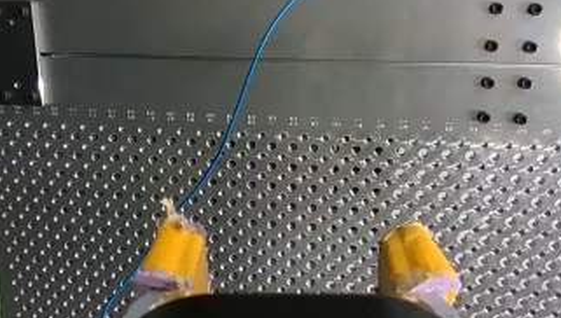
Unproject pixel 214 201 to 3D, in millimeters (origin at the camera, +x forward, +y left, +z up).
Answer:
(525, 66, -43)

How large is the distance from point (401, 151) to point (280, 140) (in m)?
0.112

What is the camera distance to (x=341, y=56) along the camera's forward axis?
463 millimetres

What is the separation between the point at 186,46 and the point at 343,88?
0.149 metres

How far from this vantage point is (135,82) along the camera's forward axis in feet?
1.652

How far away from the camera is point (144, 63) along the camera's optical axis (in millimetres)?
497

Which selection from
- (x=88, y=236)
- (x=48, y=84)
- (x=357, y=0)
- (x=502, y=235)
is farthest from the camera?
(x=88, y=236)

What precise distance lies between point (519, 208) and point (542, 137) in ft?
0.221

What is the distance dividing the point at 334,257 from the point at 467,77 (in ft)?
0.684

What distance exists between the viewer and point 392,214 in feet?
1.620

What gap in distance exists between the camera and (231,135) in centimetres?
50.0

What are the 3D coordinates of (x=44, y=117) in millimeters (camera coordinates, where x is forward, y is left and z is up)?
(530, 235, 41)

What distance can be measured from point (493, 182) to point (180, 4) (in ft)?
1.060

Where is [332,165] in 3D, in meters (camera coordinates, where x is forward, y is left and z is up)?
(0.491, -0.049, -0.006)

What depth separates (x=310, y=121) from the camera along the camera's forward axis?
0.484m

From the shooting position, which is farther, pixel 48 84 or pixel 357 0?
pixel 48 84

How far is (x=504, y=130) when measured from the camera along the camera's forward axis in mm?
456

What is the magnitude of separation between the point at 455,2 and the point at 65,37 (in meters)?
0.355

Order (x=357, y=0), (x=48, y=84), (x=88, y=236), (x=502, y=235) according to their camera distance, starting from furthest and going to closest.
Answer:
(x=88, y=236)
(x=48, y=84)
(x=502, y=235)
(x=357, y=0)

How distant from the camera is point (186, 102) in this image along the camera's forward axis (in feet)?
1.640

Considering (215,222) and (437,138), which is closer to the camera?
(437,138)

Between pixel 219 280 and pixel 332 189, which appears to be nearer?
pixel 332 189

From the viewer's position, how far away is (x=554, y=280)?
19.02 inches
